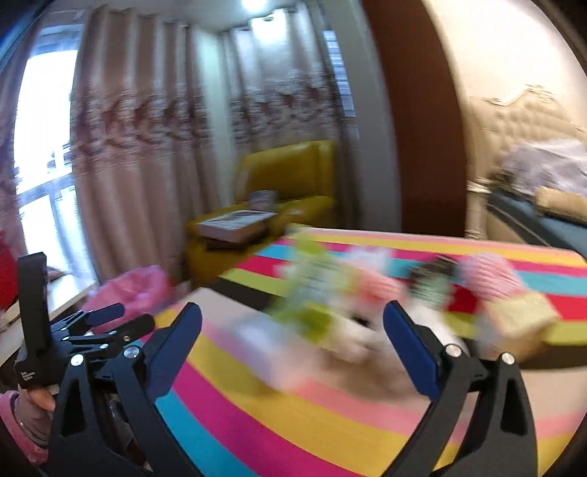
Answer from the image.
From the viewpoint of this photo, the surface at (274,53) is 1.51 m away.
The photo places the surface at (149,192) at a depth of 1.23 m.
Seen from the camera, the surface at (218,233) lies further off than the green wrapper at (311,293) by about 1.04 m.
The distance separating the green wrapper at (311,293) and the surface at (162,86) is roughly 1.78 m.
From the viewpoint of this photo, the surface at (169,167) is 1.36 m away.
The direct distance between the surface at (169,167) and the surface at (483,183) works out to 2.42 m.
